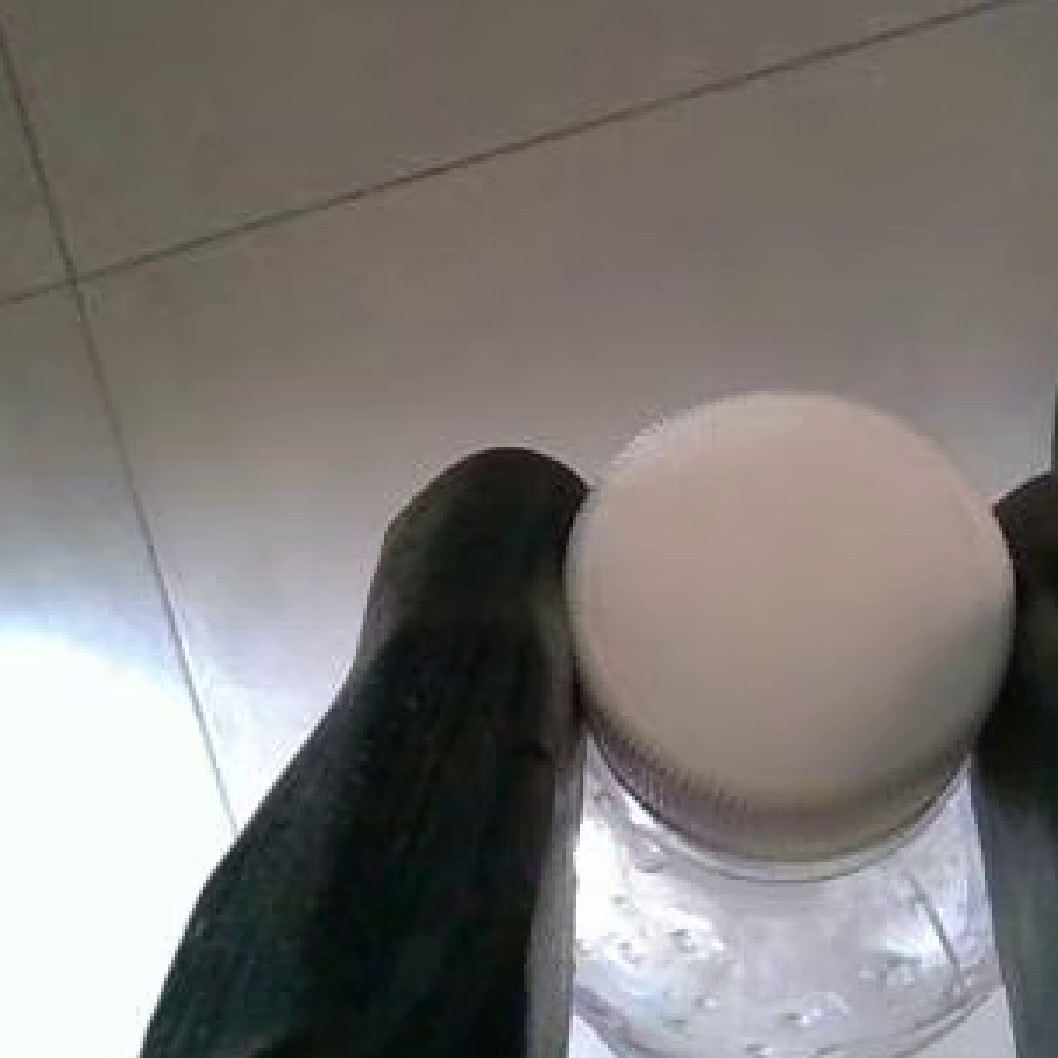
Query: Please report the distance between the lens and the white cap @ 790,574. (in cm) Just the number.
Result: 8.6
Query: width of the white cap @ 790,574? (in cm) Just the number.
Result: 2.6
